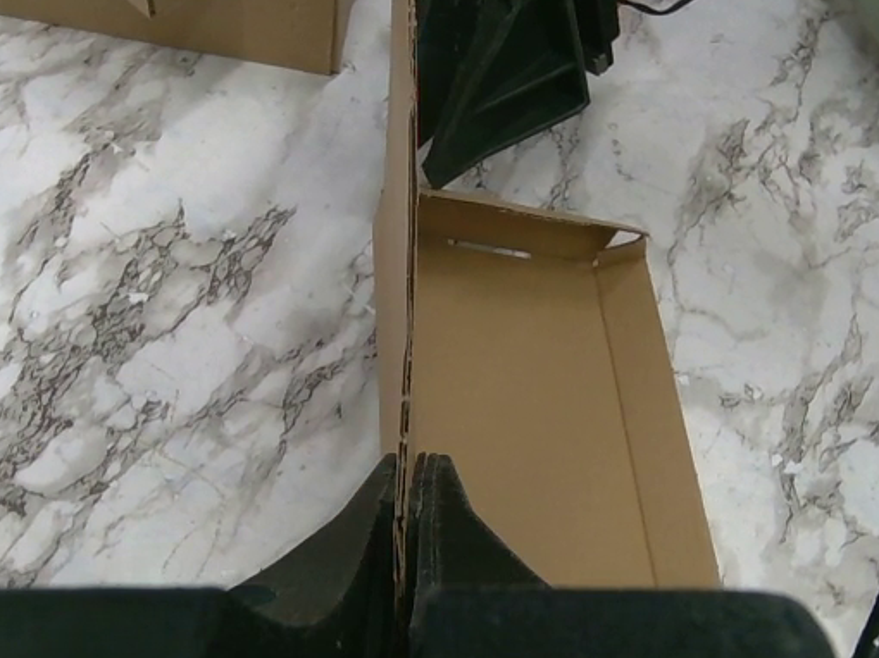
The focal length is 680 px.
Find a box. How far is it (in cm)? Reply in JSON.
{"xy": [271, 14], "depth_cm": 35.0}
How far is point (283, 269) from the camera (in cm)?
34.8
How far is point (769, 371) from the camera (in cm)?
39.1
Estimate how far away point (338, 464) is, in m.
0.323
